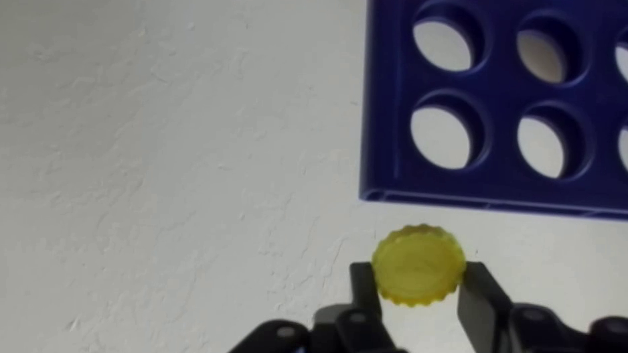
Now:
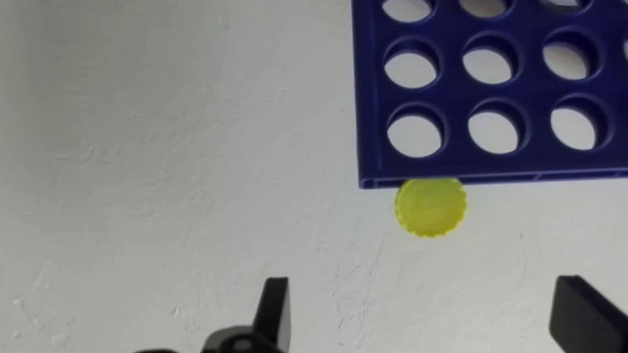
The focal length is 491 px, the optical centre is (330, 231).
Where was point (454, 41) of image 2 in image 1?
[507, 16]
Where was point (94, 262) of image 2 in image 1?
out of view
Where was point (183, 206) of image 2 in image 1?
[97, 184]
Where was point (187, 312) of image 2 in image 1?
[89, 326]
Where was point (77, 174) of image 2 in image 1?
out of view
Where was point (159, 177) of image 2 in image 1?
[65, 140]
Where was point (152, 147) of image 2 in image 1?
[60, 98]
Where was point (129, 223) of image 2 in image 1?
[15, 200]
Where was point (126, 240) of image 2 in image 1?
[8, 224]
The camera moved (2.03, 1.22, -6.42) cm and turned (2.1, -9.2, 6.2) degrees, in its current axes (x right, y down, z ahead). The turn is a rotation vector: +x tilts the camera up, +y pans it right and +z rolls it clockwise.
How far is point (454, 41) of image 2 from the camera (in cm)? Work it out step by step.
Match in image 1: (507, 16)
Lens distortion: small
Corrected for the turn = (507, 16) rotated by (-2.1, 9.2, -6.2) degrees = (573, 0)
Shift in x = 573 - 454 = 119 px
Pixels from centre = 573 - 330 = 243 px
Depth = (focal length × move right - pixels from centre × move ahead) / shift = (491 × 2.03 - 243 × (-6.42)) / 119 = (996.73 - (-1560.06)) / 119 = 2556.79 / 119 = 21.5 cm
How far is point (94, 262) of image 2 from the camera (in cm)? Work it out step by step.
Match in image 1: out of view, so can't triangulate
Depth by eye ≈ 27.9 cm
